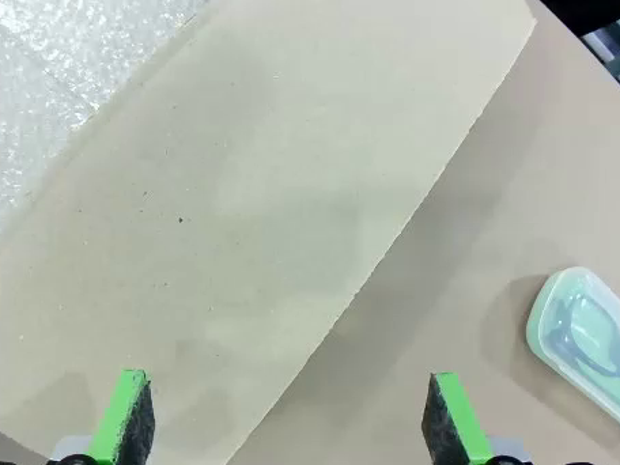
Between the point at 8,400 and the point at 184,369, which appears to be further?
the point at 184,369

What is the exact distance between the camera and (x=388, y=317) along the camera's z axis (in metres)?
0.259

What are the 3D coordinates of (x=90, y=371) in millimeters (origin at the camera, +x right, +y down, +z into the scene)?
(-77, 49, 157)

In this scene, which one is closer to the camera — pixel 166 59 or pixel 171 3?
pixel 166 59

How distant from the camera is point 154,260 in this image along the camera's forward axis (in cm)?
16.3

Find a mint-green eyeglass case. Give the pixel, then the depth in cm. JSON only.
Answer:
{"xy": [609, 352], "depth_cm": 26.6}

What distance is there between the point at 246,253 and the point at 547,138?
0.743ft

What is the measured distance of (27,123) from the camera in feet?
0.736

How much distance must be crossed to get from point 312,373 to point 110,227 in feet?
0.450

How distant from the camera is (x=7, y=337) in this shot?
13.7 cm

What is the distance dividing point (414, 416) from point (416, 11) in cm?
20.9

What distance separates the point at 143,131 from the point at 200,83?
0.026 metres

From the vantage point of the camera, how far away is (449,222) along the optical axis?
0.274 meters

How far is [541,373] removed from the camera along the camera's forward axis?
27.7 centimetres

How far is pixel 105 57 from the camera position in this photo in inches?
9.40

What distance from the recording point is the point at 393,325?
0.259m

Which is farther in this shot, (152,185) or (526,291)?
(526,291)

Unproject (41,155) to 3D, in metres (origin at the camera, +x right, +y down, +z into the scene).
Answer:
(-0.137, -0.040, 0.224)
